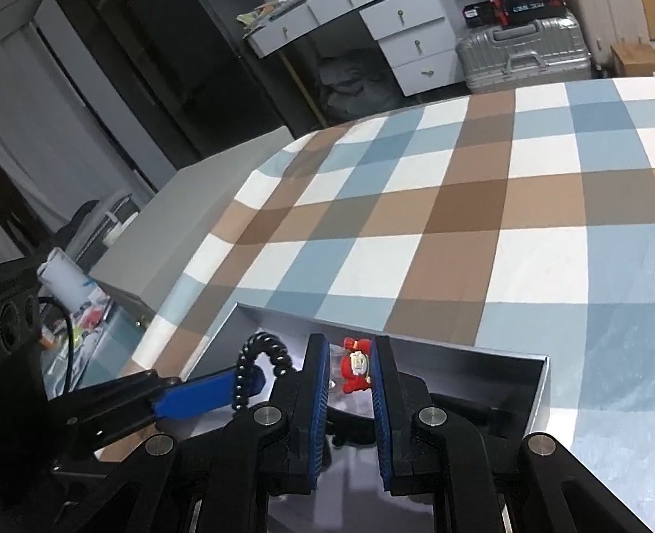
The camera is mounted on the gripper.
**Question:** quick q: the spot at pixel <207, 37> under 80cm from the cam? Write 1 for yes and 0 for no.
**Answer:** 0

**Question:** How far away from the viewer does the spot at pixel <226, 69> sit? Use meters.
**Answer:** The depth is 1.701m.

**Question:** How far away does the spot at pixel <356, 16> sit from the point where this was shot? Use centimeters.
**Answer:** I'd estimate 152.0cm.

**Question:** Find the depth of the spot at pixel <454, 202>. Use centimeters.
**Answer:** Close to 28.0cm.

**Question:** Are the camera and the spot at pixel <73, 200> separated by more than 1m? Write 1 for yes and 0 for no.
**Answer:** 1

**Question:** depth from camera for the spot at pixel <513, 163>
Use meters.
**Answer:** Estimated at 0.273m.

